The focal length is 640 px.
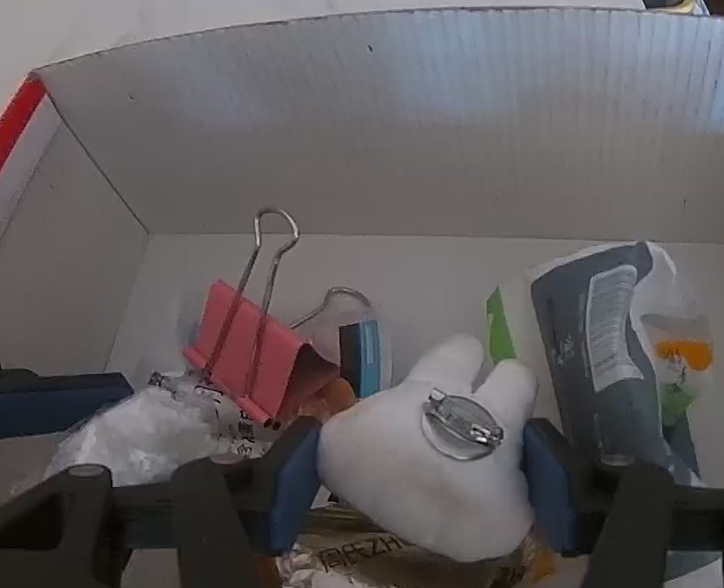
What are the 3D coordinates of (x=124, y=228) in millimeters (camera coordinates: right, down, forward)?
(-103, -28, 264)

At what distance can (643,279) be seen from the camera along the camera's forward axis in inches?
5.67

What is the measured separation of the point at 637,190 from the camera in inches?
7.77

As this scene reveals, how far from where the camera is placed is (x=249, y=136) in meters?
0.215

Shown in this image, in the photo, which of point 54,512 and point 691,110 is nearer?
point 54,512

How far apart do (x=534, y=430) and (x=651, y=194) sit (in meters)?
0.118

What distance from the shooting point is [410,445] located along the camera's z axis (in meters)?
0.117

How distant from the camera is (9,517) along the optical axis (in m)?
0.076

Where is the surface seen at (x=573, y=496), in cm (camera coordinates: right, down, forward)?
(3.2, 3.1, 9.2)

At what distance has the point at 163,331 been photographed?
0.240m

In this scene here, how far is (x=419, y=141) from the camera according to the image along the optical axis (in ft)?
0.665

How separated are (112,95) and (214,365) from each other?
10.1 cm

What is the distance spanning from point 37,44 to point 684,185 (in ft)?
1.494

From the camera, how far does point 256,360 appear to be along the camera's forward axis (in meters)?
0.201

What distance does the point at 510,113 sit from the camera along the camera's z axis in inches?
7.26

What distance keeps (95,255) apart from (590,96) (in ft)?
0.635

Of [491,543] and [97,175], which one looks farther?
[97,175]

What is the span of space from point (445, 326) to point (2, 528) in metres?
0.171

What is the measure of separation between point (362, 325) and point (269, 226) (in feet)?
0.247

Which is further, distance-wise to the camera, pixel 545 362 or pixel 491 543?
pixel 545 362

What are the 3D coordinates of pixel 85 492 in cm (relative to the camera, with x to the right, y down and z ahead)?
(-3.9, 2.8, 8.2)

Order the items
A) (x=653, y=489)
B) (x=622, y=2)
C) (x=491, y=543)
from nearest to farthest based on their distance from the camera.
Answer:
1. (x=653, y=489)
2. (x=491, y=543)
3. (x=622, y=2)

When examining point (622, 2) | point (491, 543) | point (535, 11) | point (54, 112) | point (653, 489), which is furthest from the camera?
point (622, 2)
